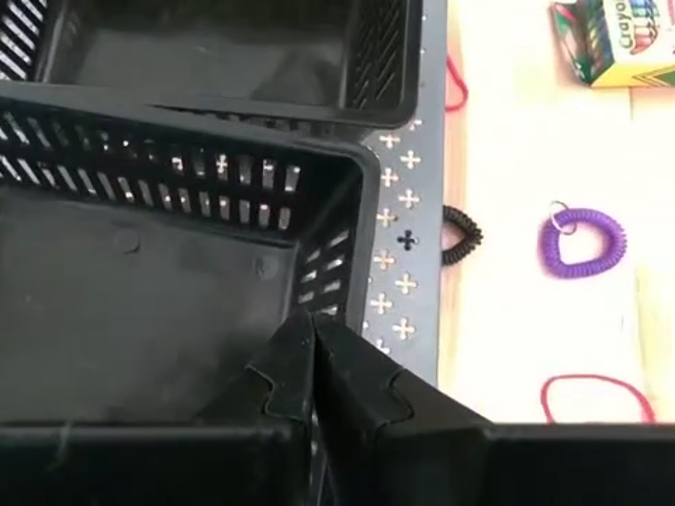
1. The purple coil lands on which side, right or left, if the image is flipped side-to-side?
Left
2. Suppose the crayon box at (637, 42) gets flicked horizontally so it leaves the picture as soon as possible. Does it go right or left?
Right
